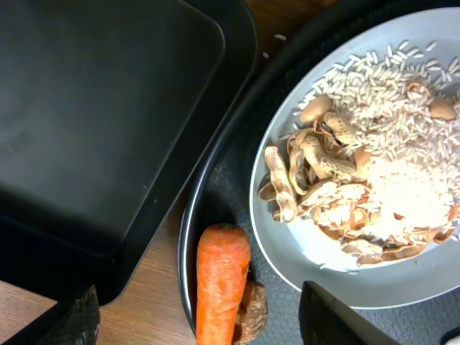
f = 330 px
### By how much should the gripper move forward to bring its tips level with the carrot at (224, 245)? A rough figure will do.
About 9 centimeters

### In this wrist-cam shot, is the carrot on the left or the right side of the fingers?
Right

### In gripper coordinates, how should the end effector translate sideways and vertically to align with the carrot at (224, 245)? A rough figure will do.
1 centimeter right; 5 centimeters down

